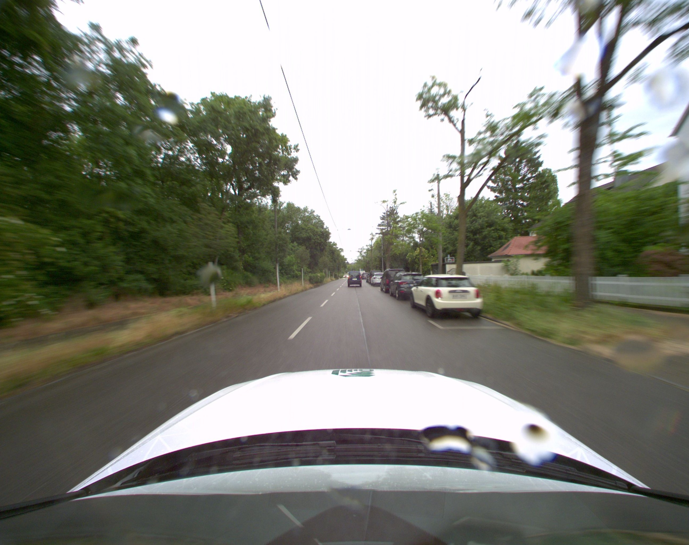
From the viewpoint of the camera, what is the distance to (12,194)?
877cm

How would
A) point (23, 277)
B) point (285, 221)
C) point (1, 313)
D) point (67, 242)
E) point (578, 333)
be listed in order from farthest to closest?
point (285, 221), point (67, 242), point (23, 277), point (1, 313), point (578, 333)

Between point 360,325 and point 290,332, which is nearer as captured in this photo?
point 290,332

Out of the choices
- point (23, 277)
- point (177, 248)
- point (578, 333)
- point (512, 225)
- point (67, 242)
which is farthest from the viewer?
point (512, 225)

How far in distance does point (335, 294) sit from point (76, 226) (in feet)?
45.0

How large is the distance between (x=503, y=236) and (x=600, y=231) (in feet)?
92.1

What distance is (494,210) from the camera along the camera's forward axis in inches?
1344

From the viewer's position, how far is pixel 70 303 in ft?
35.3

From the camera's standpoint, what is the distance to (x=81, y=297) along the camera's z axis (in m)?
11.1

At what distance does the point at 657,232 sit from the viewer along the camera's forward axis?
30.7 ft

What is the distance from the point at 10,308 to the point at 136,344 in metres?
5.25

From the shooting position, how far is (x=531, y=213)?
11.7 m

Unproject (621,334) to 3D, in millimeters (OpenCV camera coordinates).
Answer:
(5417, 1244, 5126)

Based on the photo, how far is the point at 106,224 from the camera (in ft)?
42.3

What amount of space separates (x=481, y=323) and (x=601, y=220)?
24.1 feet

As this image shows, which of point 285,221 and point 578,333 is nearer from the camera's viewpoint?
point 578,333

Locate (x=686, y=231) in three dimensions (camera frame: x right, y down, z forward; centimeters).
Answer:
(894, -102, 684)

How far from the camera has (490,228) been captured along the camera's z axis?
33.2 meters

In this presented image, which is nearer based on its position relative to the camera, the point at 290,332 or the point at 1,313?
the point at 290,332

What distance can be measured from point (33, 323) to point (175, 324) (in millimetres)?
5542

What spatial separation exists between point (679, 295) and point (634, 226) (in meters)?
4.06

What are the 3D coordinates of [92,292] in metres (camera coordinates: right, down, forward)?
(-11.44, 0.94, 11.49)

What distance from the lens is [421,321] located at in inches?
320
